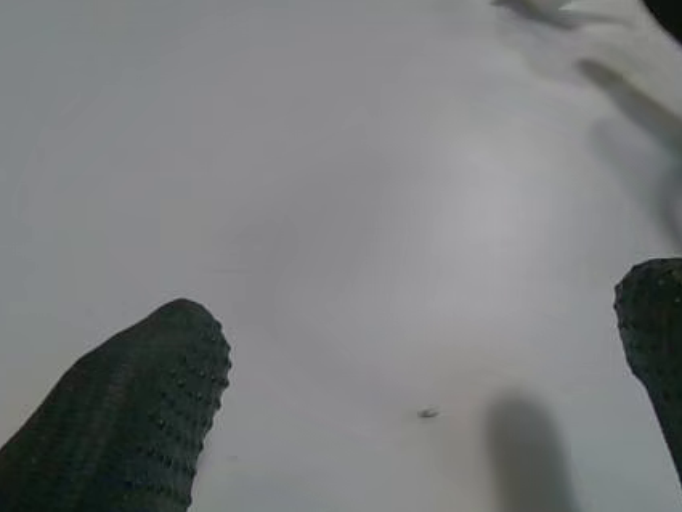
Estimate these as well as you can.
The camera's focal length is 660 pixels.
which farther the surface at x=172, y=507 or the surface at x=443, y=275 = the surface at x=443, y=275
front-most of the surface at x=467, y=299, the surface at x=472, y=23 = the surface at x=467, y=299
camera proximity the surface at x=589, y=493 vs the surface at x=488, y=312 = the surface at x=589, y=493
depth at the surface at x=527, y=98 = 0.23m
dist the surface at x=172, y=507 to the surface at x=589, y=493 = 0.08m
